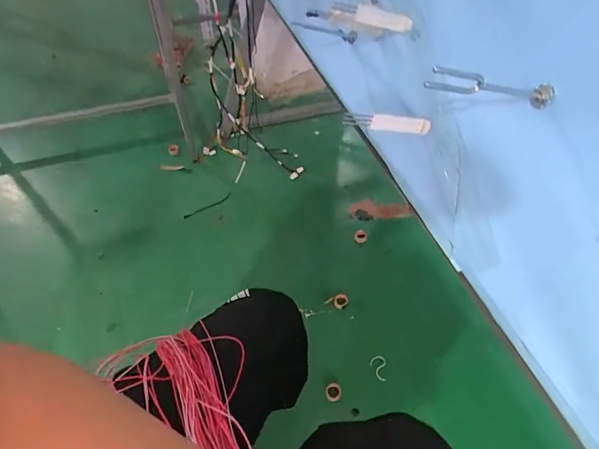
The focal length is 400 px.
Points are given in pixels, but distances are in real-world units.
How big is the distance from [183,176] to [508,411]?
1250 millimetres

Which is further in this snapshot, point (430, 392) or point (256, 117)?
point (256, 117)

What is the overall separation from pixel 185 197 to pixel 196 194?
0.041 m

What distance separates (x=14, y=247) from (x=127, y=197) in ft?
1.491

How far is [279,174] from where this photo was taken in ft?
4.840

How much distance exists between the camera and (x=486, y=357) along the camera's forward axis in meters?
1.060

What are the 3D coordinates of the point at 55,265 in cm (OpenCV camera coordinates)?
(-85.3, 14.5, 140.2)

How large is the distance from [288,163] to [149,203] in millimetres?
519

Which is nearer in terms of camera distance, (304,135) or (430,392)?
(430,392)

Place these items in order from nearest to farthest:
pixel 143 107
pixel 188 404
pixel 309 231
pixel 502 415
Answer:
pixel 188 404
pixel 502 415
pixel 309 231
pixel 143 107

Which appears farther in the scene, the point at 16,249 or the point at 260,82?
the point at 260,82

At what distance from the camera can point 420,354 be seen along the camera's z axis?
114.4cm

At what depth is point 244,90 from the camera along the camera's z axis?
131.1cm

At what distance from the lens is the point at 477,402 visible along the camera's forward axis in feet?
3.422

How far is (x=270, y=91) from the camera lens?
1825mm

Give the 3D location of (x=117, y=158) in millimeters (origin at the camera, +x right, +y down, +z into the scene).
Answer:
(-679, -244, 1489)

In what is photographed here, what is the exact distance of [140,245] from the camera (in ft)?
4.472

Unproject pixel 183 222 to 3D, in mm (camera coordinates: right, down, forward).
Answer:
(-401, -8, 1378)

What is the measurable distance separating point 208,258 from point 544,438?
1.084 metres

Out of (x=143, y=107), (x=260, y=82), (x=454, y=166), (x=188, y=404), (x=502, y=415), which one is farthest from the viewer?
(x=260, y=82)

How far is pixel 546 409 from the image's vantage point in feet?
3.195

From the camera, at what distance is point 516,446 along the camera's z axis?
98.1 centimetres

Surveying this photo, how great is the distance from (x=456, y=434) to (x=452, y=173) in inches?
31.87
